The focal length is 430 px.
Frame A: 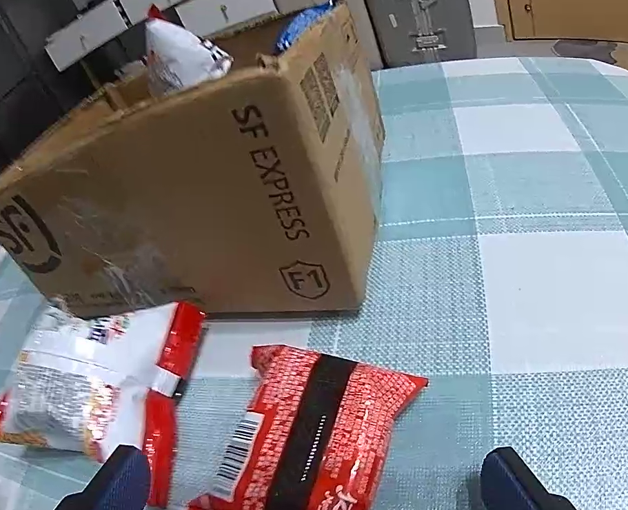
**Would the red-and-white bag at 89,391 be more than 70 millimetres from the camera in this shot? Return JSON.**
{"value": true}

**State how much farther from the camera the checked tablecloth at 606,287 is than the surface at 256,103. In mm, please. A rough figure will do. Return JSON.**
{"value_mm": 29}

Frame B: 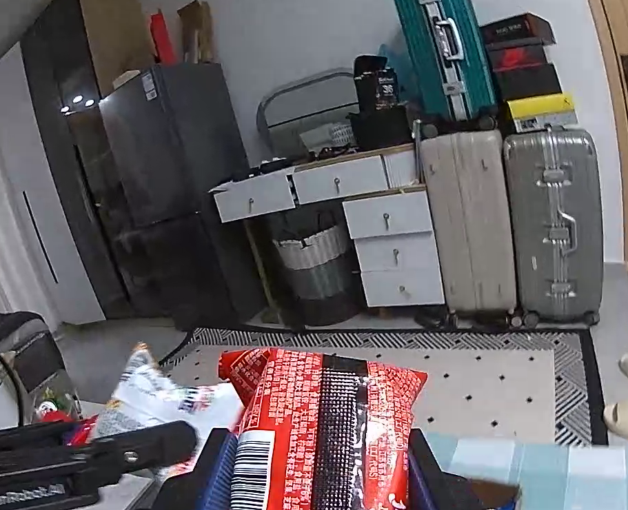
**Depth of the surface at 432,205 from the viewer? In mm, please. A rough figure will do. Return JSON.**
{"value_mm": 1598}

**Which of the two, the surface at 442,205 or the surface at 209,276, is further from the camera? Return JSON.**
{"value": "surface at 209,276"}

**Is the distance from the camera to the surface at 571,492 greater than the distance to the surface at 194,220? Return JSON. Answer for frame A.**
{"value": false}

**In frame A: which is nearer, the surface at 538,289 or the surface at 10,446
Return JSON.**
{"value": "surface at 538,289"}

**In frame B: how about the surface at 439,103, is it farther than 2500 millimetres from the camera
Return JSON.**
{"value": false}

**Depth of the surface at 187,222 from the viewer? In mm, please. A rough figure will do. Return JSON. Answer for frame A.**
{"value_mm": 157}

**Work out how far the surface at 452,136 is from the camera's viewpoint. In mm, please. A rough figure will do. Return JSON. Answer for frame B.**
{"value_mm": 1483}

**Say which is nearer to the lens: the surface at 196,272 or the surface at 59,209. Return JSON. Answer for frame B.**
{"value": "surface at 196,272"}

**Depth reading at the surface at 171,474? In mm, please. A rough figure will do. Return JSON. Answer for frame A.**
{"value_mm": 143}

